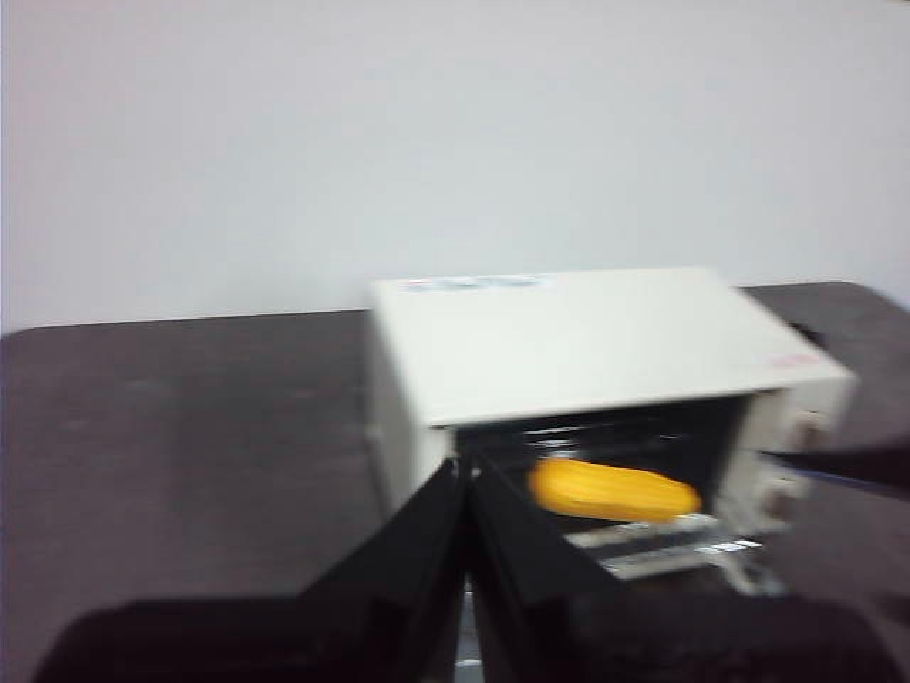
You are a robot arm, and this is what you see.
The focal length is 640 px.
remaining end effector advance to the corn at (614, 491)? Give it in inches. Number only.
13.2
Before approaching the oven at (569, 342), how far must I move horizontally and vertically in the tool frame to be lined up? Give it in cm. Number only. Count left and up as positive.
(-8.2, -10.9)
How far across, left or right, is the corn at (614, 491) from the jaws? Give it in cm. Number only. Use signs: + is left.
-11.7
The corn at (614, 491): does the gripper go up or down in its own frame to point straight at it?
down
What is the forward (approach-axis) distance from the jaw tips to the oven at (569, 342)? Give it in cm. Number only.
37.7
